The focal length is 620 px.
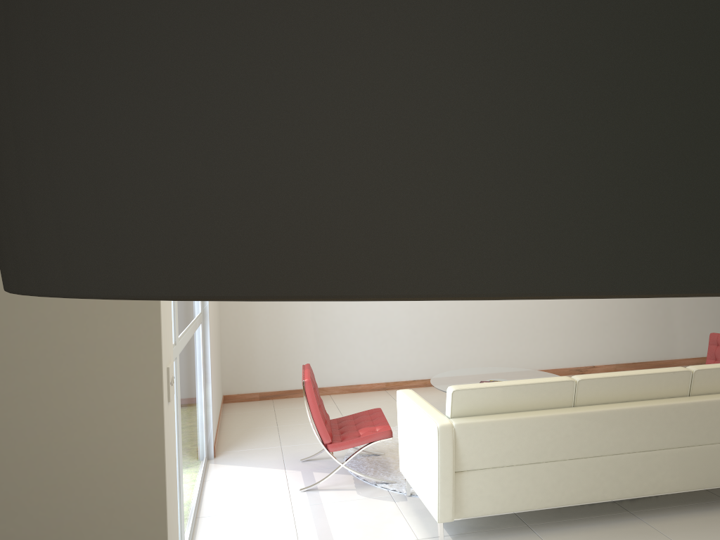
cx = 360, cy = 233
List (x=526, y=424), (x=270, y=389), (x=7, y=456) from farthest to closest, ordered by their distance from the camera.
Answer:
(x=270, y=389)
(x=526, y=424)
(x=7, y=456)

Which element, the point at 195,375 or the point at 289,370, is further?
the point at 289,370

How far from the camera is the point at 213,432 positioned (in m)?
5.43

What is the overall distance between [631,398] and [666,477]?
0.54 meters

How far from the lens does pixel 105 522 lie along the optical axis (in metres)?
1.74

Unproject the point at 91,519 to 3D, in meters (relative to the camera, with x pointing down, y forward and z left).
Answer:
(0.80, 1.73, 0.75)

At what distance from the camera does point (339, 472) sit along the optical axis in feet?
16.1

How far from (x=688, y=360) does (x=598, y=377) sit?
5.81m

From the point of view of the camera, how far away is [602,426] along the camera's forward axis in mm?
3689

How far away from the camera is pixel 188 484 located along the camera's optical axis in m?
3.89

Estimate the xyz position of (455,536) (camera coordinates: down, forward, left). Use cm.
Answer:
(182, 374, -57)

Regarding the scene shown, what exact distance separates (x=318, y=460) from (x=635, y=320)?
5.28m

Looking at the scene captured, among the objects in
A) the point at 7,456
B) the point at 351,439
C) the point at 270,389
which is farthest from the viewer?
the point at 270,389

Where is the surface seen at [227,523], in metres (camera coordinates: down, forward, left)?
(1.89, 4.05, 0.86)

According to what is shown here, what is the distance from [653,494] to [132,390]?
3423mm

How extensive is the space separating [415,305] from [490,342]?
1.11 m

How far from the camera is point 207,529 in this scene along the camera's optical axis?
3967mm

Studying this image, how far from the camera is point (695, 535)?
11.9ft

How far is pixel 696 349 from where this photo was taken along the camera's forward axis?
861 cm

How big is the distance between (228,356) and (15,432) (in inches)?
232

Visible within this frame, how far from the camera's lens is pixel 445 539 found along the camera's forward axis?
369 cm

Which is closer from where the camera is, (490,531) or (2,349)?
(2,349)

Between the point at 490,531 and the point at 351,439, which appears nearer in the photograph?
the point at 490,531
